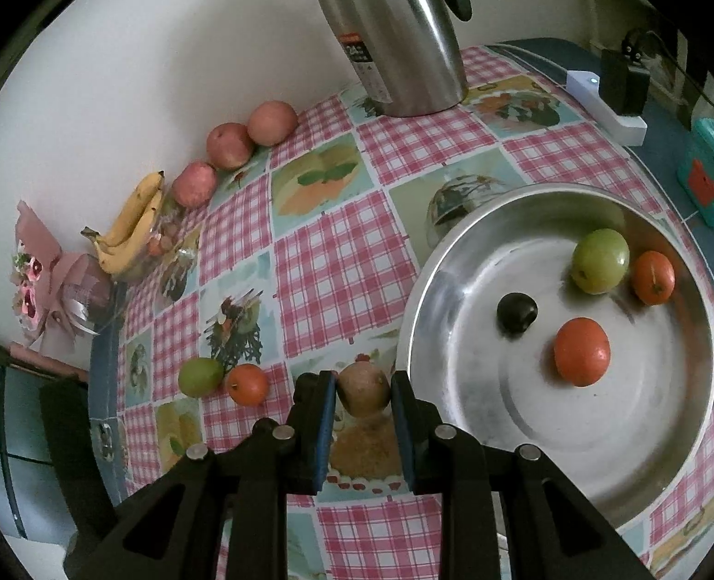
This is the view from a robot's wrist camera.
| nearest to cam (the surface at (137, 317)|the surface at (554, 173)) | surface at (554, 173) |
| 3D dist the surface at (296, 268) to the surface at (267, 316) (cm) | 5.2 |
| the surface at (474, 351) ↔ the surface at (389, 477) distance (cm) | 10.5 |
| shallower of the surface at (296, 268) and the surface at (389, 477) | surface at (389, 477) |
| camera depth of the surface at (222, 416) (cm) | 23.7 |
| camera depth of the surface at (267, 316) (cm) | 25.4 |
